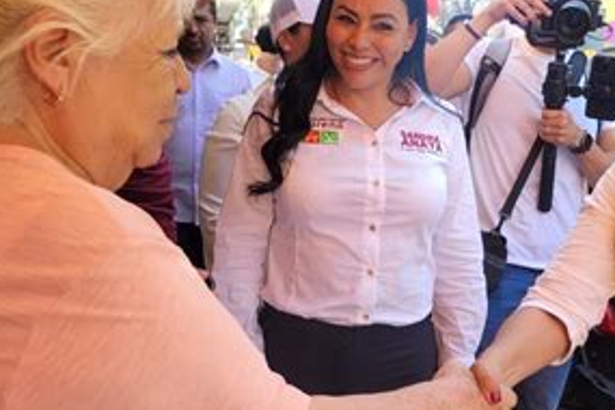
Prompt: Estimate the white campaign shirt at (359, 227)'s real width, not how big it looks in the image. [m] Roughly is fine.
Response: For the white campaign shirt at (359, 227), the width is 0.5 m.

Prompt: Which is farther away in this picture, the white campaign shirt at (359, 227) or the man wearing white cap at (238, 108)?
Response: Comparing the man wearing white cap at (238, 108) and the white campaign shirt at (359, 227), the more distant object is the man wearing white cap.

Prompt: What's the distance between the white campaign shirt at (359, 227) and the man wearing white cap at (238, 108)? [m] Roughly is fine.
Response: The estimated distance from the man wearing white cap at (238, 108) to the white campaign shirt at (359, 227) is 0.7 m.

